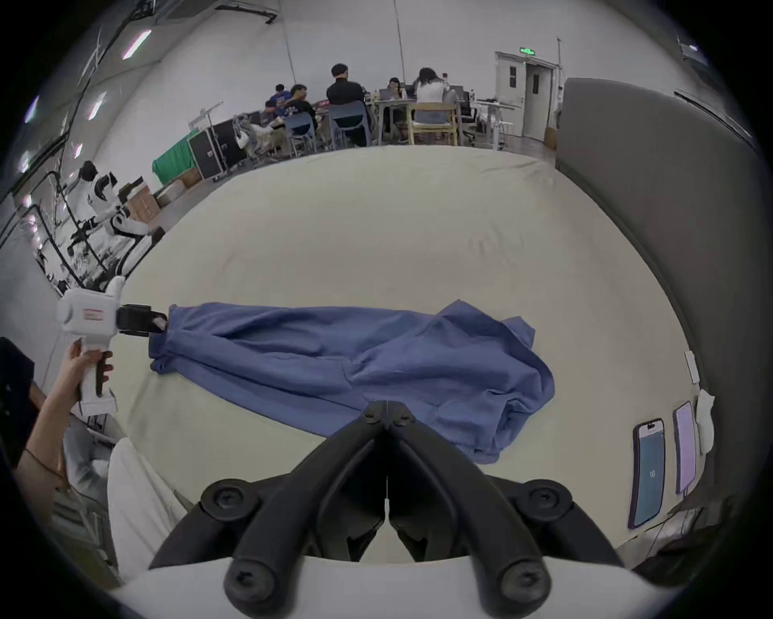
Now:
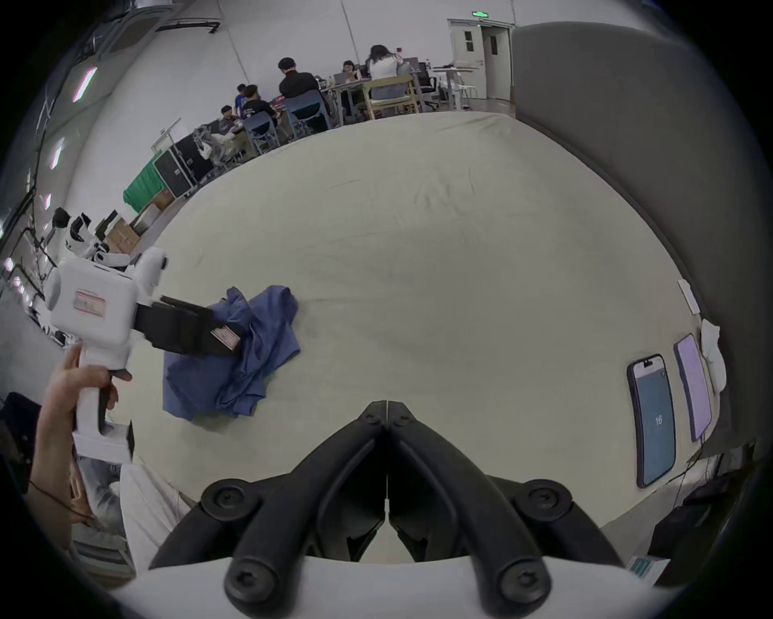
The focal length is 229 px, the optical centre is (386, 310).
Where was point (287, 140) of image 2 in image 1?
[323, 145]
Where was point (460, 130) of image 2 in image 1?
[504, 174]
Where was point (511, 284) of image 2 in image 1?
[551, 346]
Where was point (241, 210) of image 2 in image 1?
[280, 212]
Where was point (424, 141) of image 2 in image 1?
[471, 180]
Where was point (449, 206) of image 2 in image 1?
[499, 257]
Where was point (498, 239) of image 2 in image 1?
[542, 300]
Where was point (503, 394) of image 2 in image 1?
[537, 445]
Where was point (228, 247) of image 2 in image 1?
[265, 250]
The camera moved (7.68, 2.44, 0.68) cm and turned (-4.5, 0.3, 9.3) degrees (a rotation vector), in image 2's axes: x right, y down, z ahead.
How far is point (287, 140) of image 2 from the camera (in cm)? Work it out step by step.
Same point in image 1: (323, 145)
Lens distortion: too large to triangulate
Depth ≈ 298.1 cm
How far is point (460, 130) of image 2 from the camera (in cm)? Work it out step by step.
Same point in image 1: (504, 174)
Lens distortion: too large to triangulate
Depth ≈ 62.8 cm
